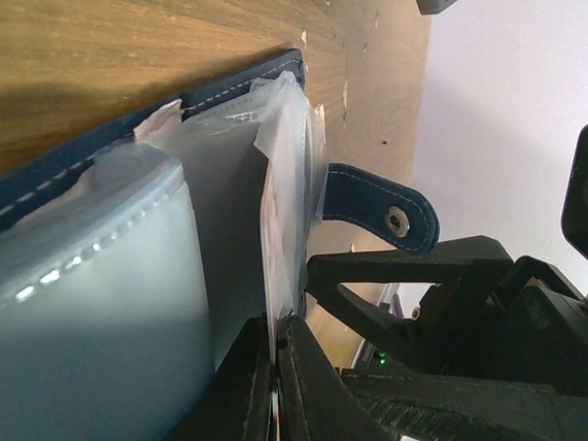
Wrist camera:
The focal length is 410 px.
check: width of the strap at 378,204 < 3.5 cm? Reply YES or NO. YES.
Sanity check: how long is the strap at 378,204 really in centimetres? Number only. 4.0
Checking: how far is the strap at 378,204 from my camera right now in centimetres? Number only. 13.0
